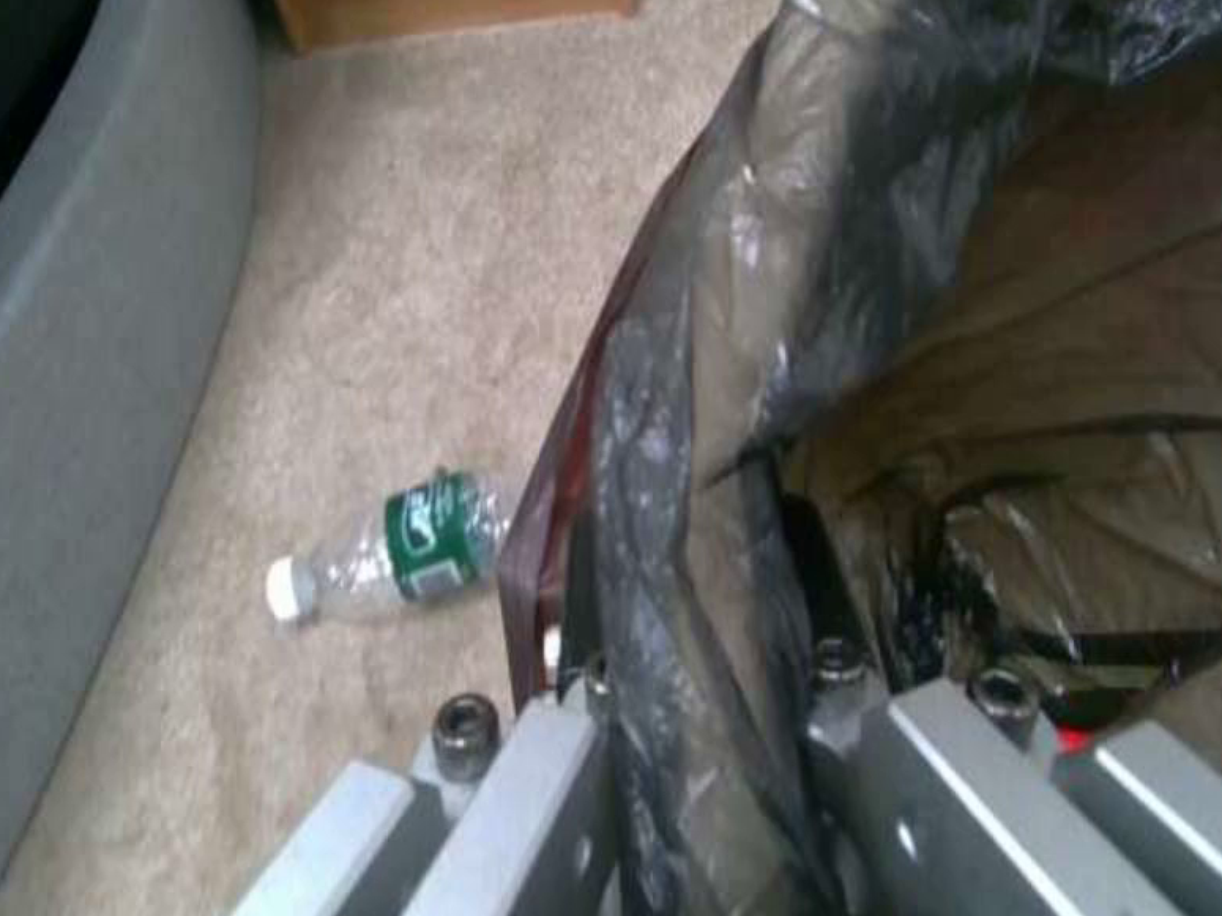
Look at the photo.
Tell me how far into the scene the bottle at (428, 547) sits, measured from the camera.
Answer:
54.3 centimetres
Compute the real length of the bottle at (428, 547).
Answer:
18.5 centimetres
